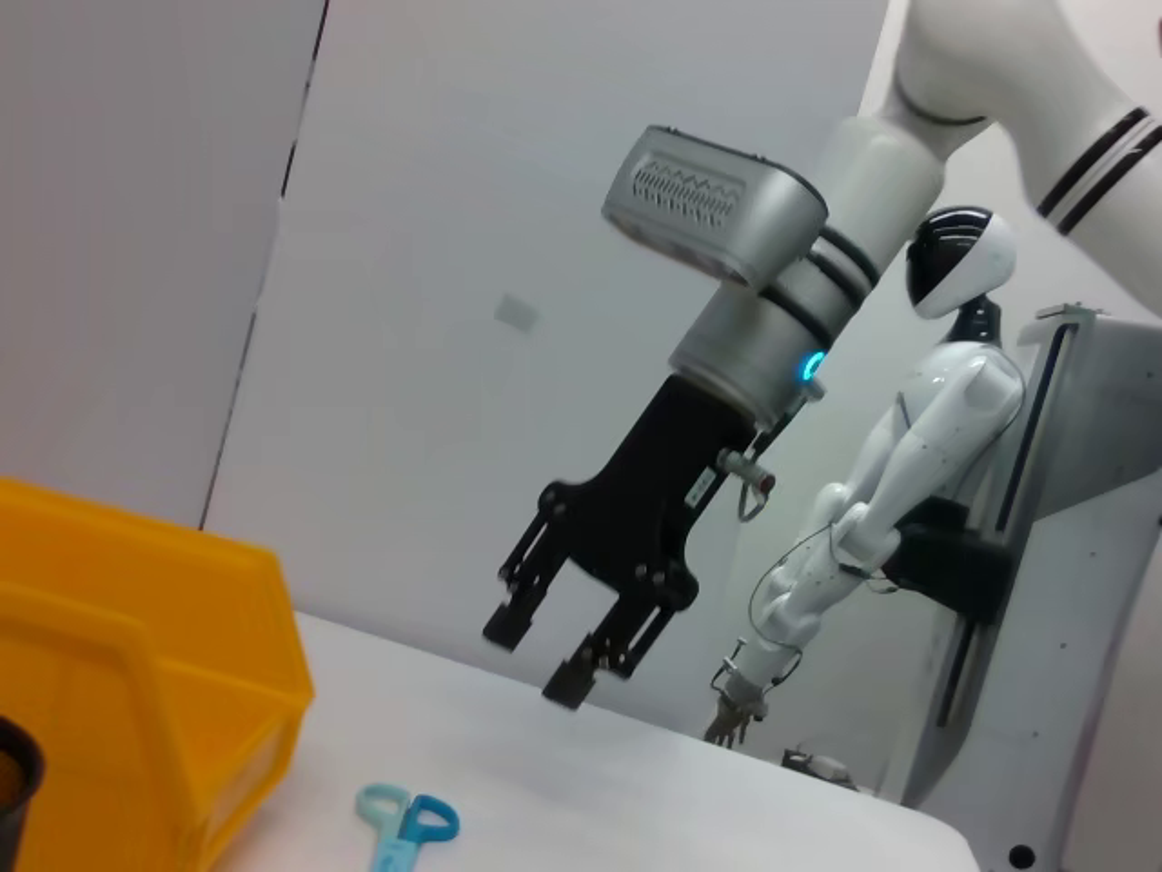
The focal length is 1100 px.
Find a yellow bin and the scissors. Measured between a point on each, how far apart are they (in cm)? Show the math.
Yellow bin: pixel (155, 673), depth ≈ 39.1 cm
Scissors: pixel (385, 807), depth ≈ 57.0 cm
Gap across the image ≈ 11.8 cm
Depth gap = 57.0 - 39.1 = 17.9 cm
Straight-line distance = sqrt(gap across the image^2 + depth gap^2) = sqrt(11.8^2 + 17.9^2) = 21.4 cm
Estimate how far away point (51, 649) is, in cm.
39.1
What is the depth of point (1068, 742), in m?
1.93
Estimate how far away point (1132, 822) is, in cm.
285.0
